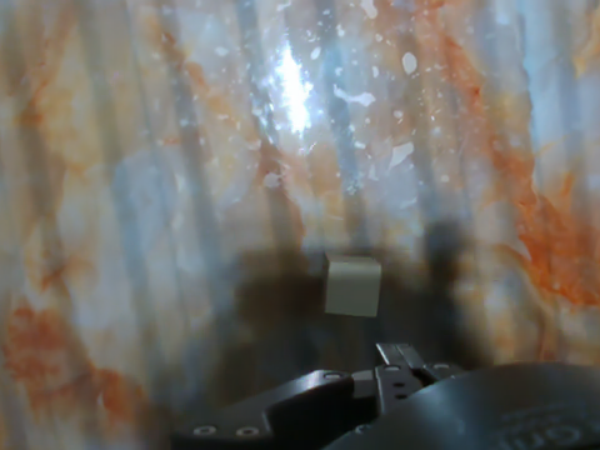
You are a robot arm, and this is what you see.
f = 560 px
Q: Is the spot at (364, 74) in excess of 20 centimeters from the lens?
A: Yes
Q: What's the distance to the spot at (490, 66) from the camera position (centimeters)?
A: That's 33.5 centimeters.
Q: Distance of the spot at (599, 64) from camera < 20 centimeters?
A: No
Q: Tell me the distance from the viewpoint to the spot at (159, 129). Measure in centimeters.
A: I'd estimate 33.2 centimeters.
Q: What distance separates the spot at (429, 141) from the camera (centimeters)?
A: About 33.9 centimeters from the camera.
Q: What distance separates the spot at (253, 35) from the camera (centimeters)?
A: Approximately 32.9 centimeters.
